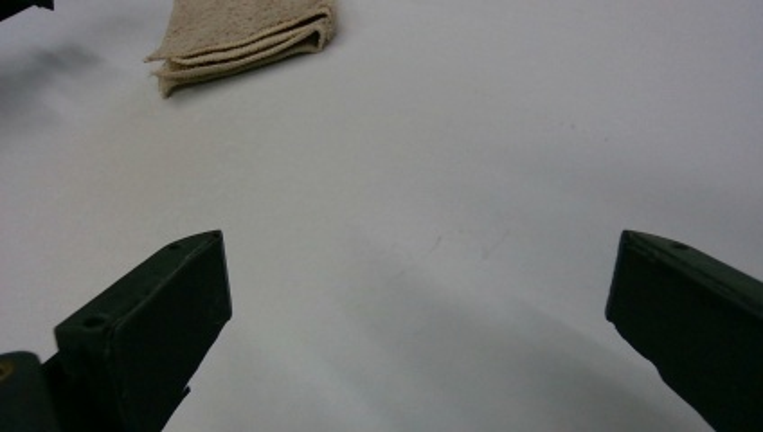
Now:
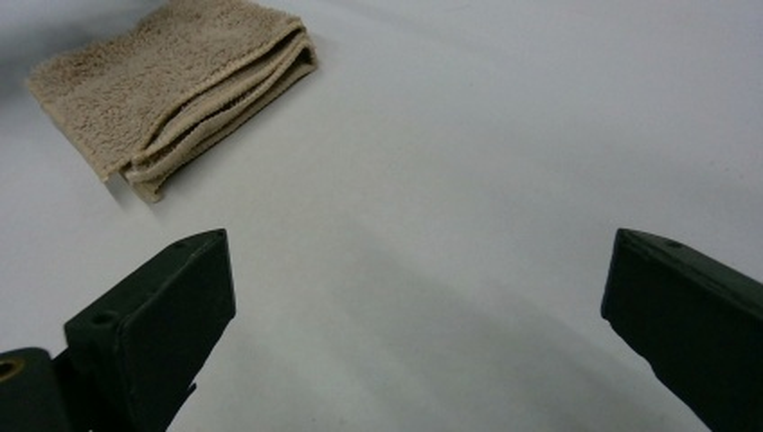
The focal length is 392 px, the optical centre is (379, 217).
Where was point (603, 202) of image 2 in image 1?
[398, 125]
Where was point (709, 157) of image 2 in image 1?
[478, 88]
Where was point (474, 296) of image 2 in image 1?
[295, 193]
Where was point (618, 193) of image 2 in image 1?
[409, 118]
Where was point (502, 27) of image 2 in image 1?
[362, 19]
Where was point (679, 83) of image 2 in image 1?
[473, 43]
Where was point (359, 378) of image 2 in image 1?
hidden
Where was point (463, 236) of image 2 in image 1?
[297, 158]
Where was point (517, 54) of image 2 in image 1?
[367, 36]
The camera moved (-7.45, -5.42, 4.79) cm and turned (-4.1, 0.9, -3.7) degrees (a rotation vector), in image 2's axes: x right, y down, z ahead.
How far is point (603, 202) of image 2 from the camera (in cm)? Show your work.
In image 1: (398, 125)
Lens distortion: small
With the camera's turn undone = (398, 125) rotated by (4.1, -0.9, 3.7) degrees = (399, 96)
Parallax in x = 399 - 603 = -204 px
Pixels from centre = 399 - 379 = 20 px
Depth = (focal length * move right - pixels from centre * move ahead) / parallax = (392 * (-7.45) - 20 * 4.79) / (-204) = (-2920.4 - 95.8) / (-204) = -3016.2 / (-204) = 14.8 cm
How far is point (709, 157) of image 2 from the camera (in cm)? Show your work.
In image 1: (478, 88)
Lens distortion: small
With the camera's turn undone = (478, 88) rotated by (4.1, -0.9, 3.7) degrees = (483, 63)
Parallax in x = 483 - 709 = -226 px
Pixels from centre = 483 - 379 = 104 px
Depth = (focal length * move right - pixels from centre * move ahead) / parallax = (392 * (-7.45) - 104 * 4.79) / (-226) = (-2920.4 - 498.16) / (-226) = -3418.56 / (-226) = 15.1 cm
